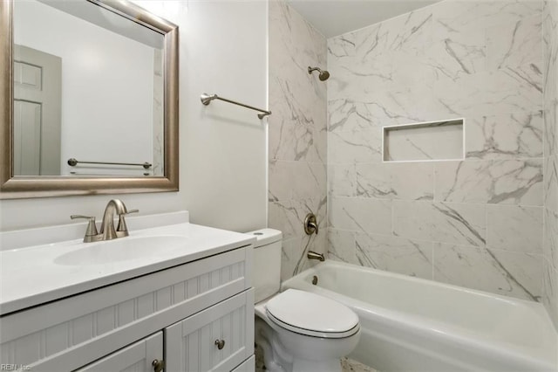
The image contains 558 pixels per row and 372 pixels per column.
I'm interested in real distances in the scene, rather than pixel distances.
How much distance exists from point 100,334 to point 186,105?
1.06 meters

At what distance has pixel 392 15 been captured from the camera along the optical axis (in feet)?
6.81

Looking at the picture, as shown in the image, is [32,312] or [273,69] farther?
[273,69]

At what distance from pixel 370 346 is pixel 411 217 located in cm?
98

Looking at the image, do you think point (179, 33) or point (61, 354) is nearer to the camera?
point (61, 354)

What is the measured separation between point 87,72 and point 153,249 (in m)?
0.75

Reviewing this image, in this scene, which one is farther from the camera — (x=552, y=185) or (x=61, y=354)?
(x=552, y=185)

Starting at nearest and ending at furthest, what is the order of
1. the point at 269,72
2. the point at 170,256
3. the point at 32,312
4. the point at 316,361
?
the point at 32,312, the point at 170,256, the point at 316,361, the point at 269,72

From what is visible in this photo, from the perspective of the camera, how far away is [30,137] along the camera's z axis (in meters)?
0.93

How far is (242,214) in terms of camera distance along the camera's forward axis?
168 centimetres

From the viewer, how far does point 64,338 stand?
587mm

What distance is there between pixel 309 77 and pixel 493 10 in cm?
126

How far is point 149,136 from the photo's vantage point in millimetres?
1252

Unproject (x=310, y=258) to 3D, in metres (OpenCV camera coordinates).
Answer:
(0.26, 0.59, 2.16)

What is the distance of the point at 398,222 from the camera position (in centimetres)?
209

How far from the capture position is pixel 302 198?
2129mm

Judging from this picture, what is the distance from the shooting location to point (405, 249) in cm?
206

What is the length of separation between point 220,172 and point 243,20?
0.97 metres

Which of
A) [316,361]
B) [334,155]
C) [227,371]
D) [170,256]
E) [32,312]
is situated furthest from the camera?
[334,155]

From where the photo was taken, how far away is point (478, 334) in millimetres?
1263

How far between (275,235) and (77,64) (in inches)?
47.3

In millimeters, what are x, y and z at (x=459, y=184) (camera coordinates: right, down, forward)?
(1250, -9, 1850)

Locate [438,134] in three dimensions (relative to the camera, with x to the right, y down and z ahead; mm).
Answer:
(1186, -385, 1985)
